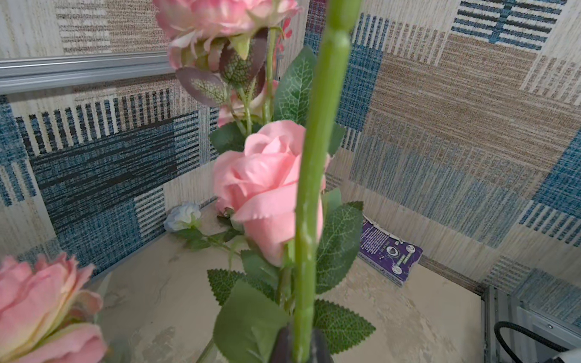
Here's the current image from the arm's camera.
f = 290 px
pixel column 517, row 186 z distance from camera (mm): 601
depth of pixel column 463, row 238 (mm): 708
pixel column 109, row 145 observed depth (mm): 539
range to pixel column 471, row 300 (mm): 669
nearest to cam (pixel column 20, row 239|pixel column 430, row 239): pixel column 20, row 239
